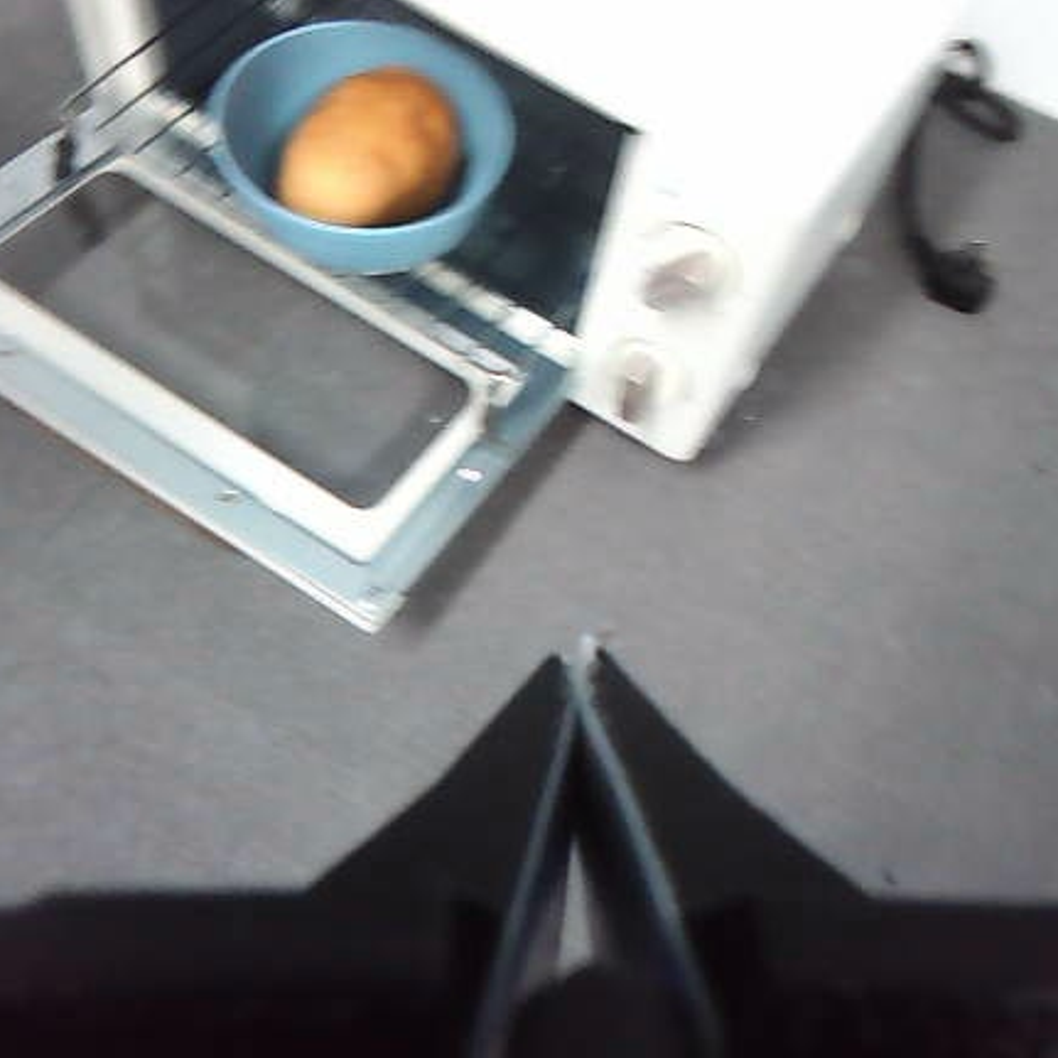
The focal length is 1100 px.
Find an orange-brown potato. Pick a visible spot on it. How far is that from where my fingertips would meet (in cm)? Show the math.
Where the fingertips would meet: pixel (585, 678), depth ≈ 13.4 cm
Orange-brown potato: pixel (374, 148), depth ≈ 44.3 cm
Forward = object depth - fingertip depth = 44.3 - 13.4 = 30.9 cm
Right of the fingertips ≈ -8.5 cm
Down from the fingertips ≈ -15.3 cm
Straight-line distance = sqrt(forward^2 + right^2 + down^2) = sqrt(30.9^2 + (-8.5)^2 + (-15.3)^2) = 35.5 cm
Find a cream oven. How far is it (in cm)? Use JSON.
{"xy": [695, 65], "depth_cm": 40.5}
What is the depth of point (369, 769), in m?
0.46
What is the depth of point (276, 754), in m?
0.46
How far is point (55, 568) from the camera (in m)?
0.48
